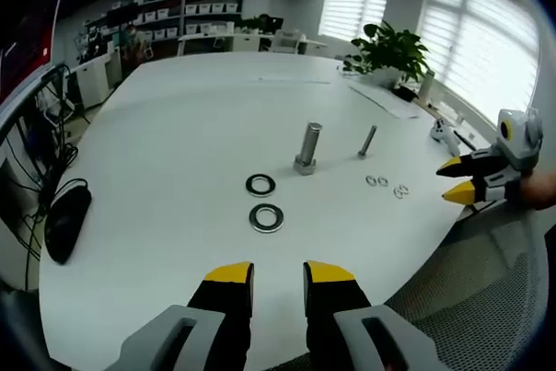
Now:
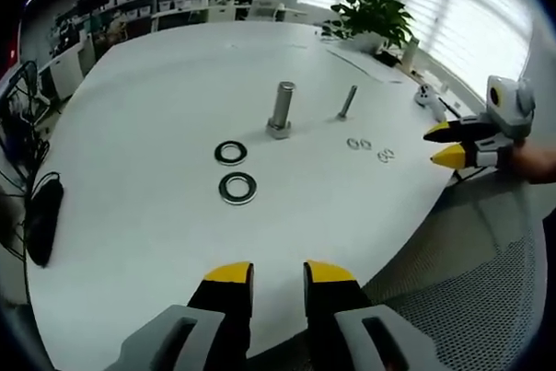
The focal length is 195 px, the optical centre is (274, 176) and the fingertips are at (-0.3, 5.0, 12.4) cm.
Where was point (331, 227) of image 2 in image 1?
[349, 256]
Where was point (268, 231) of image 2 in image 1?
[292, 258]
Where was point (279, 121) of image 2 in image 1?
[306, 158]
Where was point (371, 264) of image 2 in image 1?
[384, 289]
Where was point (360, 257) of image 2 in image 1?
[374, 281]
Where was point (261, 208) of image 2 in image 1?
[288, 237]
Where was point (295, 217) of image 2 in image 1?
[317, 247]
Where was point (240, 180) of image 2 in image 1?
[269, 211]
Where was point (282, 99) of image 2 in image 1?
[309, 139]
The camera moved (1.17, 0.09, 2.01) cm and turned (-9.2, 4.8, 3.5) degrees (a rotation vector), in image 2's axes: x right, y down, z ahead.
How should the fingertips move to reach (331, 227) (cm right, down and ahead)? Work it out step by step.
Match in image 1: (349, 256)
Lens distortion: too large to triangulate
Depth ≈ 17.5 cm
Right of the camera ≈ 5.4 cm
Down from the camera ≈ 4.8 cm
From the fingertips = (right, down, depth) − fingertips = (5.4, 4.8, 17.5) − (-0.3, 5.0, 12.4) = (5.7, -0.2, 5.1) cm
Is that point where the fingertips would close? no
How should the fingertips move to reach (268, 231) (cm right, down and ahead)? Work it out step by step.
Match in image 1: (292, 258)
Lens distortion: too large to triangulate
Depth ≈ 16.5 cm
Right of the camera = (x − centre x) × depth / focal length = (268 − 274) × 16.5 / 195 = -0.5 cm
Down from the camera = (y − centre y) × depth / focal length = (231 − 176) × 16.5 / 195 = 4.7 cm
From the fingertips = (right, down, depth) − fingertips = (-0.5, 4.7, 16.5) − (-0.3, 5.0, 12.4) = (-0.2, -0.3, 4.1) cm
Is that point where the fingertips would close? no
